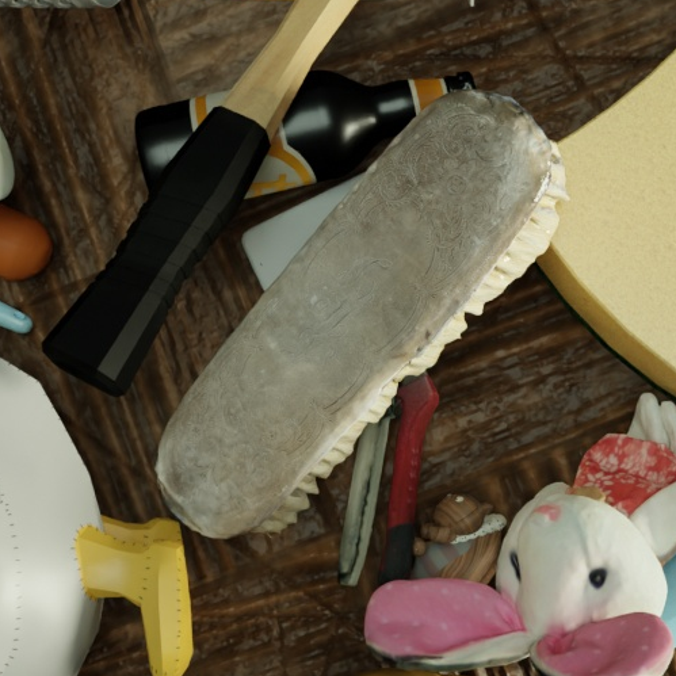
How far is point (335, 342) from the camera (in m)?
0.591
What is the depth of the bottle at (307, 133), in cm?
67.3
